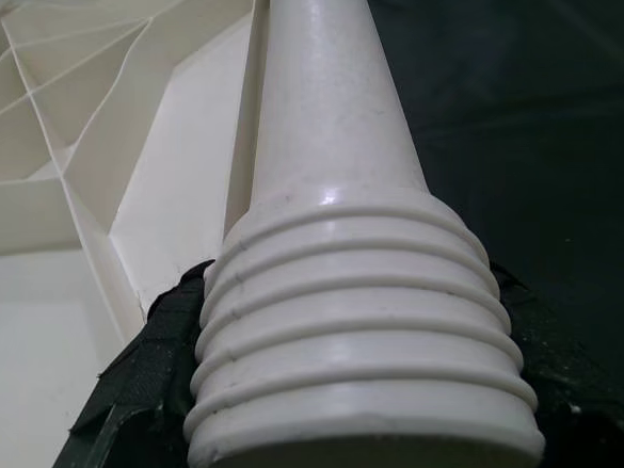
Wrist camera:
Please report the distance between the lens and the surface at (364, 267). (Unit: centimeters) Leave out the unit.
5.7
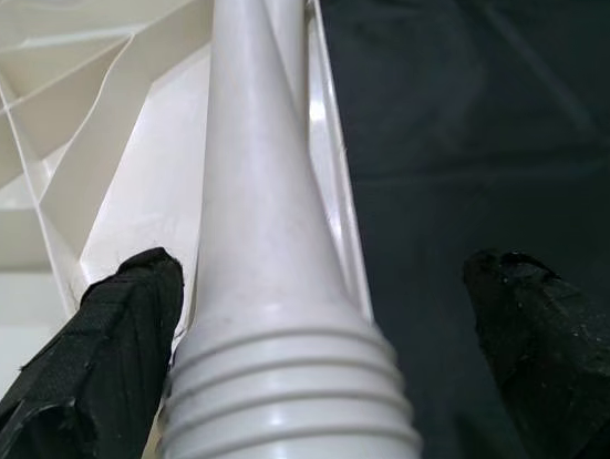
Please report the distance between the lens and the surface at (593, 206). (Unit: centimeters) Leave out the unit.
20.0
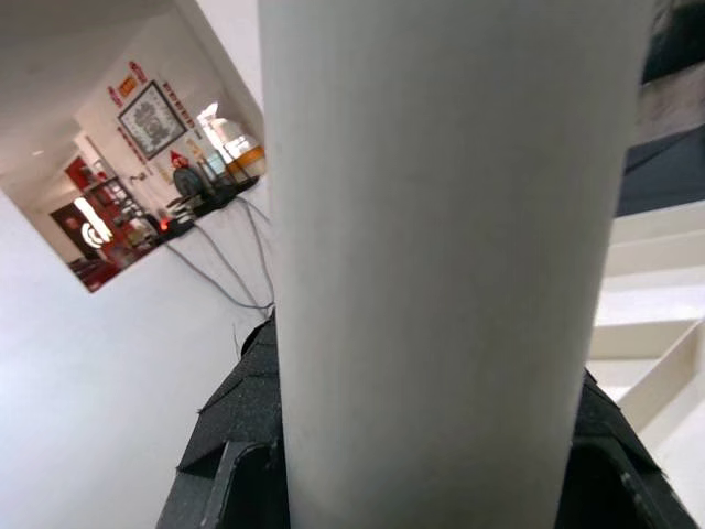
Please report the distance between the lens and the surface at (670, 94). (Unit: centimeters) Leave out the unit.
88.5
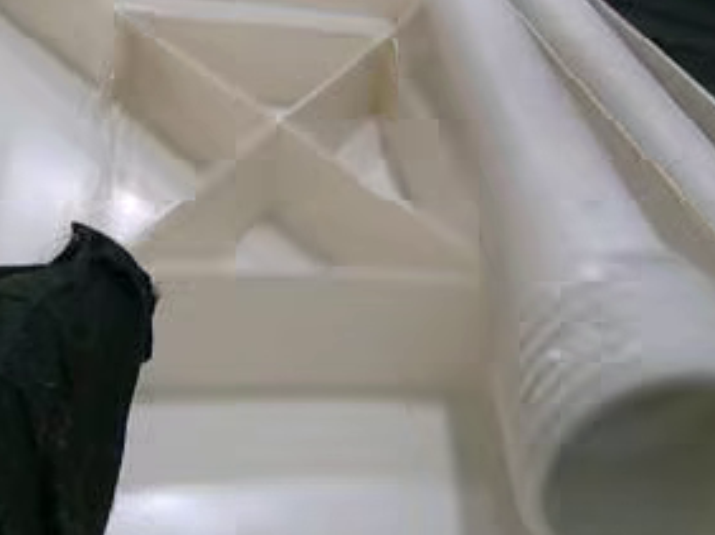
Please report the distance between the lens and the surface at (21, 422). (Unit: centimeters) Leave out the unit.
7.4
